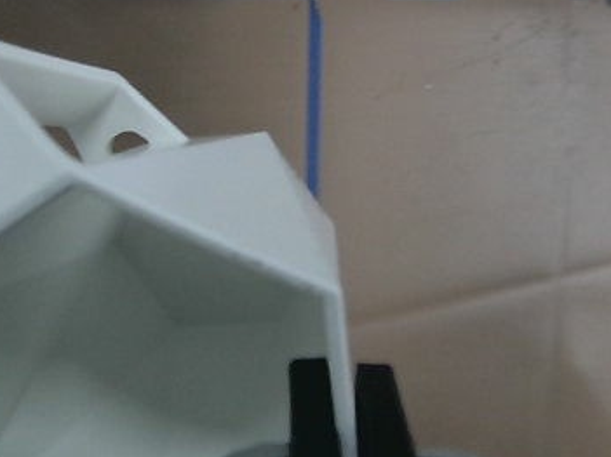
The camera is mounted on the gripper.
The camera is 45.4 cm above the work surface.
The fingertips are 33.0 cm off the work surface.
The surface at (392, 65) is 0.0 cm above the work surface.
